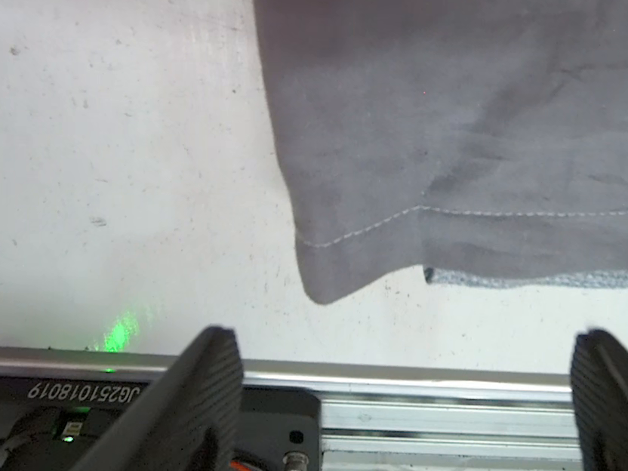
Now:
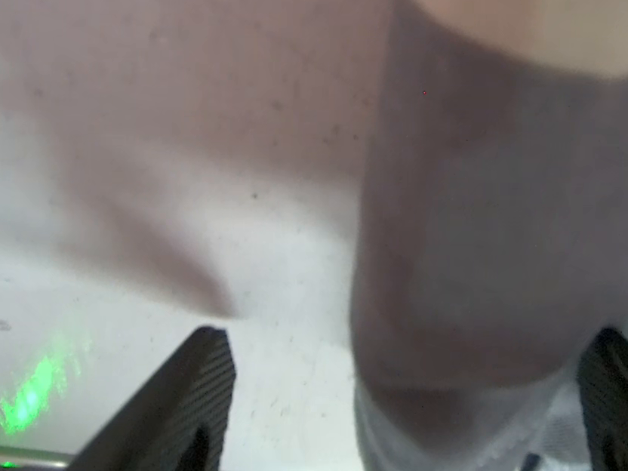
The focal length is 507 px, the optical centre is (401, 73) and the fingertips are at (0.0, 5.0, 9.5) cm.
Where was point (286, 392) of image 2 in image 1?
[283, 259]
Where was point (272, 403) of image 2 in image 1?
[276, 273]
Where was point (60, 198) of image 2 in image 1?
[133, 114]
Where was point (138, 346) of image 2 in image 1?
[187, 238]
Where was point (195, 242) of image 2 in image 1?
[209, 134]
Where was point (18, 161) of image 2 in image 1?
[109, 88]
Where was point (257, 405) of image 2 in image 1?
[267, 277]
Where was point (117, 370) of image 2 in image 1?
[175, 259]
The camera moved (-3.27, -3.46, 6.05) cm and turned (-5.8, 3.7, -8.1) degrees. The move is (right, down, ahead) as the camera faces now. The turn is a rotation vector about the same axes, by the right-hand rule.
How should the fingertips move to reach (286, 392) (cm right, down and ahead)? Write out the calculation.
Match in image 1: (283, 259)
Lens distortion: small
Without the rotation = (283, 259) rotated by (5.8, -3.7, 8.1) degrees = (231, 185)
Shift in y = 185 - 392 = -207 px
Pixels from centre = 185 - 73 = 112 px
Depth = (focal length * move down - pixels from centre * move ahead) / shift = (507 * (-3.46) - 112 * 6.05) / (-207) = (-1754.22 - 677.6) / (-207) = -2431.82 / (-207) = 11.7 cm
Right of the camera ~ -2.7 cm
Down from the camera ~ 6.9 cm
From the fingertips = (right, down, depth) - fingertips = (-2.7, 6.9, 11.7) - (0.0, 5.0, 9.5) = (-2.7, 1.9, 2.2) cm
Between the fingers? no
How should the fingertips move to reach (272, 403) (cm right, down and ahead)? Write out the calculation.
Match in image 1: (276, 273)
Lens distortion: small
Without the rotation = (276, 273) rotated by (5.8, -3.7, 8.1) degrees = (222, 198)
Shift in y = 198 - 403 = -205 px
Pixels from centre = 198 - 73 = 125 px
Depth = (focal length * move down - pixels from centre * move ahead) / shift = (507 * (-3.46) - 125 * 6.05) / (-205) = (-1754.22 - 756.25) / (-205) = -2510.47 / (-205) = 12.2 cm
Right of the camera ~ -3.1 cm
Down from the camera ~ 7.4 cm
From the fingertips = (right, down, depth) - fingertips = (-3.1, 7.4, 12.2) - (0.0, 5.0, 9.5) = (-3.1, 2.4, 2.7) cm
Between the fingers? no
